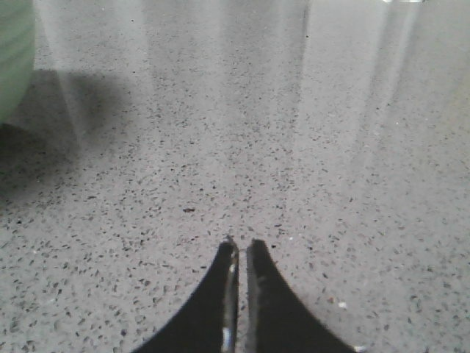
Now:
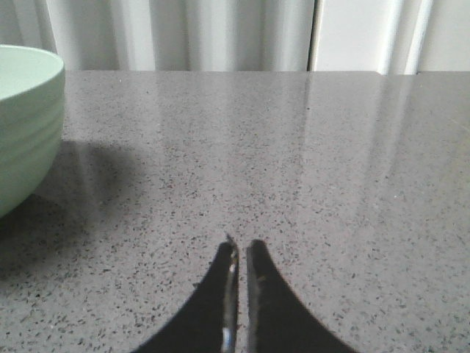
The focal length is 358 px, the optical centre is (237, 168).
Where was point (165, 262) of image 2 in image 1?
[154, 189]
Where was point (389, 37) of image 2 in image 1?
out of view
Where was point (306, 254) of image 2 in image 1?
[302, 179]
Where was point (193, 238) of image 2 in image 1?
[183, 166]
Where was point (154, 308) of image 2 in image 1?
[143, 233]
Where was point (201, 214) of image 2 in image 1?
[192, 143]
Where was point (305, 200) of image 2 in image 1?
[302, 128]
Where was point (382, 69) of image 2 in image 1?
out of view
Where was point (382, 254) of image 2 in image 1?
[382, 179]
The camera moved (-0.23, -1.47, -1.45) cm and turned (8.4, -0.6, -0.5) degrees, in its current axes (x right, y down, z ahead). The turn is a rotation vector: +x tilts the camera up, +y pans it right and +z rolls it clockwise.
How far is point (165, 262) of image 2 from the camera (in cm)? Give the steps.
Match in image 1: (154, 189)
Lens distortion: small
Without the rotation = (154, 189) rotated by (-8.4, 0.6, 0.5) degrees = (156, 242)
Disparity in y = 242 - 262 = -20 px
Pixels from centre = 242 - 168 = 74 px
Depth = (focal length * move down - pixels from centre * move ahead) / disparity = (358 * (-1.47) - 74 * (-1.45)) / (-20) = (-526.26 - (-107.3)) / (-20) = -418.96 / (-20) = 20.9 cm
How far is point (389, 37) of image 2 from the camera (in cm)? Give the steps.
Match in image 1: out of view, so can't triangulate
Depth ~ 60.1 cm
